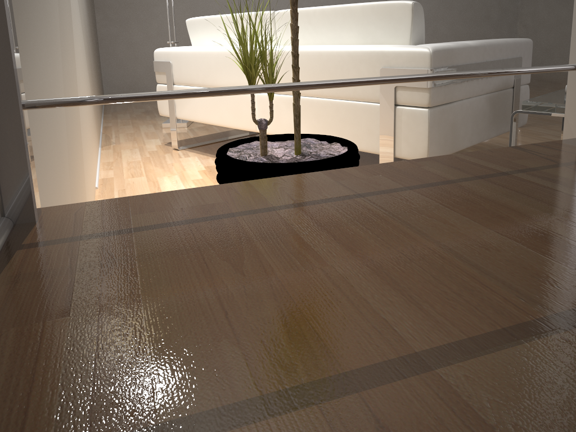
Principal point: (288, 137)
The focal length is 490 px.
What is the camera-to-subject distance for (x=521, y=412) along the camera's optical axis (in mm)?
231

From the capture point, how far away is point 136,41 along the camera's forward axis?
570 cm

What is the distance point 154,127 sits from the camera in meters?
3.55

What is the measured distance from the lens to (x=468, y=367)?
26 cm

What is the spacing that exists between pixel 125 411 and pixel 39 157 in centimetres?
60

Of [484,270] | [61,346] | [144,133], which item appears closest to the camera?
[61,346]

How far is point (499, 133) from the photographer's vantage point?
2.05 meters

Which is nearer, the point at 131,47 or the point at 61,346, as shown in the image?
the point at 61,346

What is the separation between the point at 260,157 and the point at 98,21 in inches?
195

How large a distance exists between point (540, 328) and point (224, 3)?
5992mm

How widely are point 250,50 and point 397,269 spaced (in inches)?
35.5

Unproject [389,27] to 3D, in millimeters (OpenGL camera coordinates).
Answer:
(382, 413, -1852)

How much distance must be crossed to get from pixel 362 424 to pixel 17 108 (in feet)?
1.36

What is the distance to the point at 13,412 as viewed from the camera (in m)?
0.24

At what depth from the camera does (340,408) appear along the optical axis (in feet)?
0.78

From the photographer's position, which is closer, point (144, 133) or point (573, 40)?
point (573, 40)

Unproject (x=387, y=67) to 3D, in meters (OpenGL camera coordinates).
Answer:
(0.35, 0.24, -1.72)

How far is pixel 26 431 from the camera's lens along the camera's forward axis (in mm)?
228

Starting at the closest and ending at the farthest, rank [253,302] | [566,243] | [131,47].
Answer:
1. [253,302]
2. [566,243]
3. [131,47]

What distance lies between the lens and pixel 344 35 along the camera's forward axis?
6.60 ft

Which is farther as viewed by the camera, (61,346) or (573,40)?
(573,40)

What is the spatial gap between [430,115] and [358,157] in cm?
50

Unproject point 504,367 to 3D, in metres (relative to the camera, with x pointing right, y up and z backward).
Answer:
(0.12, -0.12, -0.26)
